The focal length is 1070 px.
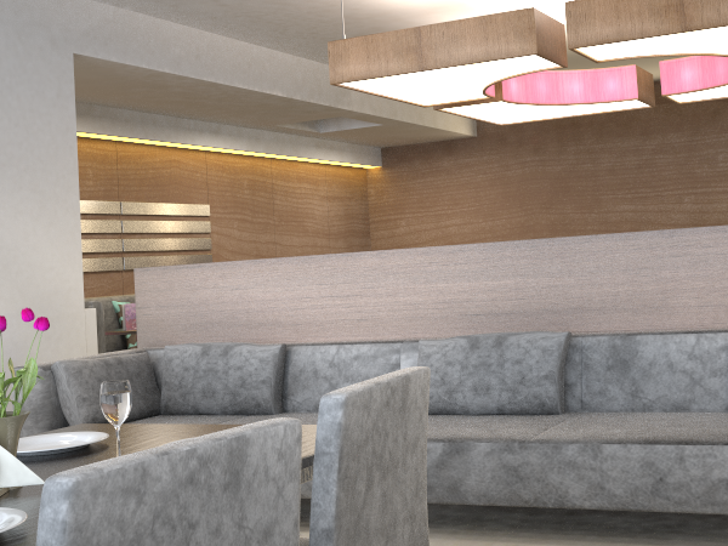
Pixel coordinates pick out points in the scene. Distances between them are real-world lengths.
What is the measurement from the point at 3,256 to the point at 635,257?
3.02 m

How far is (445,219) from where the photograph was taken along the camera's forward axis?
35.8 ft

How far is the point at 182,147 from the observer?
856cm

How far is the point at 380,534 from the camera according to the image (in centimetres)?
172

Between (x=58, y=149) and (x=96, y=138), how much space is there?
7.11ft

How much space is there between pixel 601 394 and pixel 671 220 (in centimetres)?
619

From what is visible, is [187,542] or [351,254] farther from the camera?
[351,254]

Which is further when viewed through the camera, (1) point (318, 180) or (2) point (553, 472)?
(1) point (318, 180)

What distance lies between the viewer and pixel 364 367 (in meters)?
4.52

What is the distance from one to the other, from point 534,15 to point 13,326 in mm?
2923

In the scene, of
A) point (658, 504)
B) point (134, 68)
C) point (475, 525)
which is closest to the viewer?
point (658, 504)

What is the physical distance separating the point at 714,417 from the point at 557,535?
67cm

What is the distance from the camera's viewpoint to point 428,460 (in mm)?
3676

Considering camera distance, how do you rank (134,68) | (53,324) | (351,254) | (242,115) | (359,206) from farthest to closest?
(359,206)
(242,115)
(134,68)
(53,324)
(351,254)

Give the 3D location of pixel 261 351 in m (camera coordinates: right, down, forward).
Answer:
(-0.44, 0.33, 4.68)

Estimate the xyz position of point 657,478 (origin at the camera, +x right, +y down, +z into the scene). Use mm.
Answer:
(902, 631, 3304)

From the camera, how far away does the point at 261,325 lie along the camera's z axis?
4973mm

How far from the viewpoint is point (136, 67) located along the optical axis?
20.4 ft

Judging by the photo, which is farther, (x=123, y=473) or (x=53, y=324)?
(x=53, y=324)

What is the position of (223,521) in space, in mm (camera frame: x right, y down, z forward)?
(-156, 277, 1240)

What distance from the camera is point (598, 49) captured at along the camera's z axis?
16.4ft

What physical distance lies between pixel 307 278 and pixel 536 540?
173 cm

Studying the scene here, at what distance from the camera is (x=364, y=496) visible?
1654 millimetres
